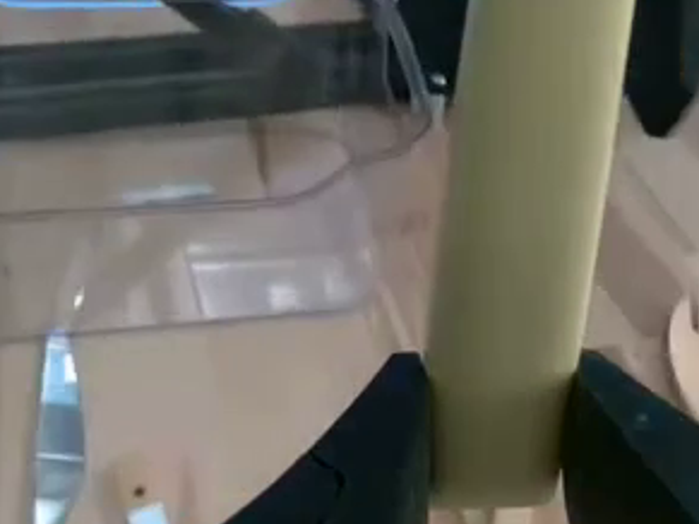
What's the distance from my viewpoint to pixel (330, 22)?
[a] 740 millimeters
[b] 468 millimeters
b

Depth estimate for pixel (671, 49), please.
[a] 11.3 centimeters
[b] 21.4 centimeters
a

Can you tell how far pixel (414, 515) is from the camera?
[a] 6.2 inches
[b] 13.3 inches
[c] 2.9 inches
c

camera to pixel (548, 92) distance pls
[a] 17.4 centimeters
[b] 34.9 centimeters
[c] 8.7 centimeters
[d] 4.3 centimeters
c

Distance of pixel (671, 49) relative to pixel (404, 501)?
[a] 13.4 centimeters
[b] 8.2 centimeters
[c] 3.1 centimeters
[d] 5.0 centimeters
b

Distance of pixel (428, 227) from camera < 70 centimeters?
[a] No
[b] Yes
b

